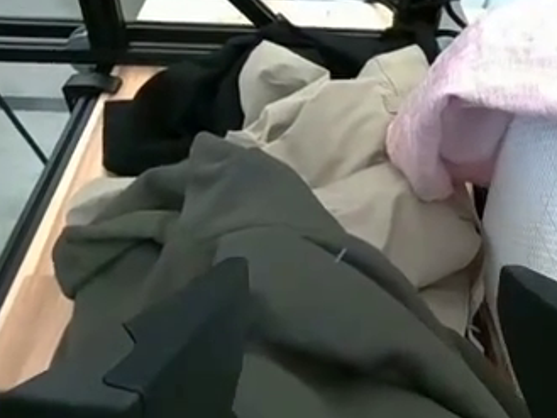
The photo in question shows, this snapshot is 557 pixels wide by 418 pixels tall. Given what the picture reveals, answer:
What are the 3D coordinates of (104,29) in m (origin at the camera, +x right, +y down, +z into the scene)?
(-0.198, -0.206, 0.639)

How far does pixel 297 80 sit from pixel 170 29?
269mm

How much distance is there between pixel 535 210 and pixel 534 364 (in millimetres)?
267

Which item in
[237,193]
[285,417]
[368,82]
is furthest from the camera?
[368,82]

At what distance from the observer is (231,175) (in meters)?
0.344

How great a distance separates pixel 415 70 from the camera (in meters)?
0.499

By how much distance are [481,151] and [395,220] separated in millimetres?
80

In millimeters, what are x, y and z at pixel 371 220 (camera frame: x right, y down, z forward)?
(63, 8, 363)

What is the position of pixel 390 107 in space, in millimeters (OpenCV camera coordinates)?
(96, -86, 458)

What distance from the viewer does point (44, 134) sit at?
173.3 cm

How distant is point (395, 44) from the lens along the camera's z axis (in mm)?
608

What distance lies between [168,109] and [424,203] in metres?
0.269

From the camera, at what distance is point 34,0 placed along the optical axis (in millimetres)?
2305

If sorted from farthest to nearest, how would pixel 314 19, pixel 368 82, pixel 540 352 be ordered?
1. pixel 314 19
2. pixel 368 82
3. pixel 540 352

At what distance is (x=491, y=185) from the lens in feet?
1.309

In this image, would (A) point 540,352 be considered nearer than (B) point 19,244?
Yes

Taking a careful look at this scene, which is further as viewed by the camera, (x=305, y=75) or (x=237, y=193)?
(x=305, y=75)

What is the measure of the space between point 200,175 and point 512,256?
0.709ft

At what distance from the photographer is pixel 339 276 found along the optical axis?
0.276 metres

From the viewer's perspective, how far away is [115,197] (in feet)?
1.268

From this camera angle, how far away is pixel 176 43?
27.28 inches

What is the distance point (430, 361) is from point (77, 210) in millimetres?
270
